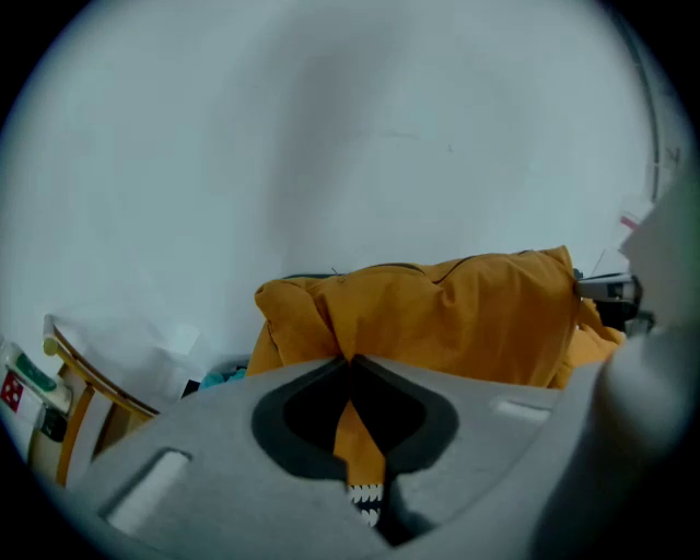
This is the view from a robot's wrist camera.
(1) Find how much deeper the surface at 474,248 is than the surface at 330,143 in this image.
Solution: Depth difference is 13.4 cm.
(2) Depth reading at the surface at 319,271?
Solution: It's about 37.5 cm away.
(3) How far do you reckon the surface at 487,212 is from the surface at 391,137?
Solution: Best guess: 28.1 cm.
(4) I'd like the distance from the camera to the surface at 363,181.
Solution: About 27.3 cm.
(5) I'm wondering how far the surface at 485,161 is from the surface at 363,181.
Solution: Best guess: 26.8 cm.
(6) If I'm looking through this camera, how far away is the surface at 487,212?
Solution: About 31.3 cm.
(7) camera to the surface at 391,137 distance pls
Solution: 23.1 cm from the camera.
